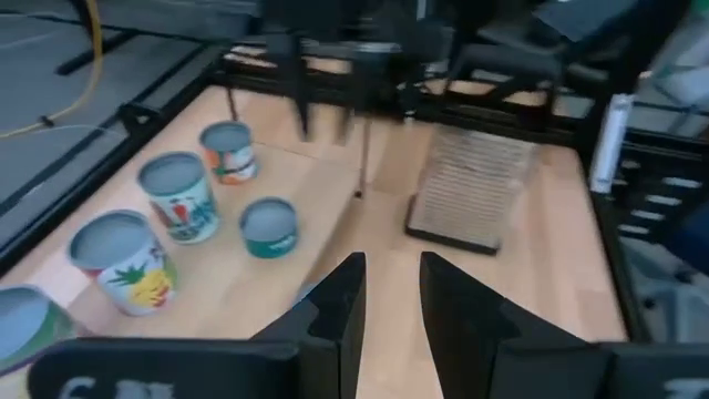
The actual length of the pineapple can seen at x=116, y=253 is close to 4 in.
The distance between the lens and the tomato can seen at x=225, y=139 is 17 in.
